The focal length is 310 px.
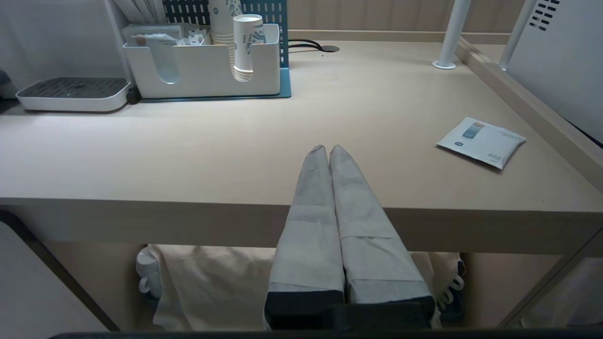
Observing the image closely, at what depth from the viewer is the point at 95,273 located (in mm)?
599

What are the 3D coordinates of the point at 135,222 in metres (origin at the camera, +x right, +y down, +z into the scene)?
(-0.230, 0.068, 0.426)

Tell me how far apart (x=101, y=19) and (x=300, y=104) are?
15.50 inches

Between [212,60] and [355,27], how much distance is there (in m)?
0.528

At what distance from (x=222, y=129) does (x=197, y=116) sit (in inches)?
2.91

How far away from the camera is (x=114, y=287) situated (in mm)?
657

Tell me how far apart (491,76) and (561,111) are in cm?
16.7

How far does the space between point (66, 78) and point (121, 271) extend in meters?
0.423

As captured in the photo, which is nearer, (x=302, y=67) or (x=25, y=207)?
(x=25, y=207)

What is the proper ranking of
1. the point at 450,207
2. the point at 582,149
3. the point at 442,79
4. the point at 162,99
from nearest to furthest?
the point at 450,207 → the point at 582,149 → the point at 162,99 → the point at 442,79

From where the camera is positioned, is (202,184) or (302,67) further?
(302,67)

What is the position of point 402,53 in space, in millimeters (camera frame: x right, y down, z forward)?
(277, -328, 831)

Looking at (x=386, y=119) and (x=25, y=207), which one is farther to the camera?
(x=386, y=119)

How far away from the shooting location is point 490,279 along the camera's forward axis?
645 millimetres

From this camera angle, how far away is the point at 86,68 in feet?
2.035

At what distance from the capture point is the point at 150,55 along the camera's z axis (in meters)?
0.555

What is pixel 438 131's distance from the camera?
1.719 feet

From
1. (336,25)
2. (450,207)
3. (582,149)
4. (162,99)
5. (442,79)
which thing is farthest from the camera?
(336,25)

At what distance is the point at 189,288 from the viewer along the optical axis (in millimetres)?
726

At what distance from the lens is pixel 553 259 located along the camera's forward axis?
479 mm

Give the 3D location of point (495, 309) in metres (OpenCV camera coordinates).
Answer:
(0.404, 0.280, 0.631)

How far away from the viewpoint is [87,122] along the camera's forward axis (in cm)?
54.8

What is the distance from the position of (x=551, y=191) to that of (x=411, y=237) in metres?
0.196
